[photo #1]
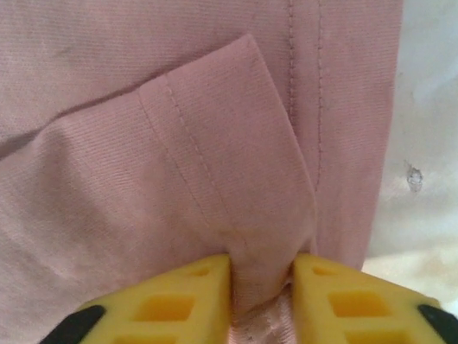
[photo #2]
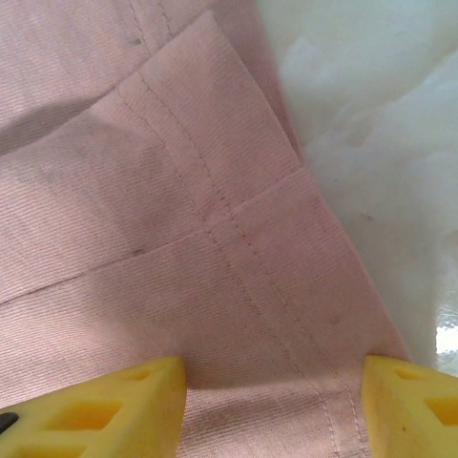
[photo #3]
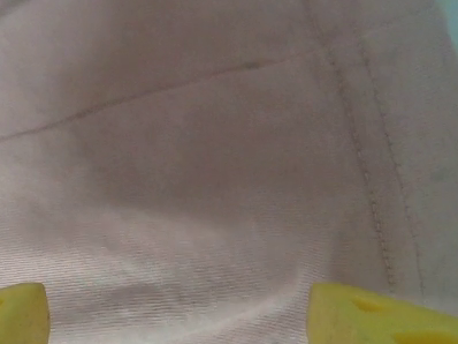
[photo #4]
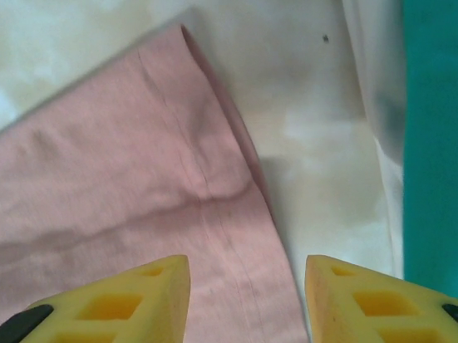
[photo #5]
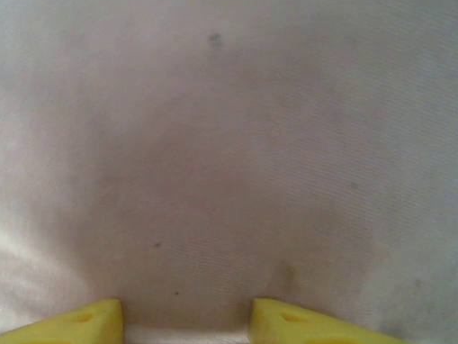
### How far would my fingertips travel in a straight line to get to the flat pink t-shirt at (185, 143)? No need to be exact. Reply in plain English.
From the end effector fingertips to the flat pink t-shirt at (185, 143) it is 5cm.

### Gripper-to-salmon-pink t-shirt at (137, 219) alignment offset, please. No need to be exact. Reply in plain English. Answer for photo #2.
For a straight-on approach to the salmon-pink t-shirt at (137, 219), shift the end effector 3cm to the left and 3cm up.

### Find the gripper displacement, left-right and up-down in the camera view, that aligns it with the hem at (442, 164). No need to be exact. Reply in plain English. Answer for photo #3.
To aim the arm at the hem at (442, 164), jog it 6cm to the right and 2cm up.

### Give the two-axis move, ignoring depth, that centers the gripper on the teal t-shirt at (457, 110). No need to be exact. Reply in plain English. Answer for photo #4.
The planar move that aligns the end effector with the teal t-shirt at (457, 110) is 5cm to the right and 5cm up.

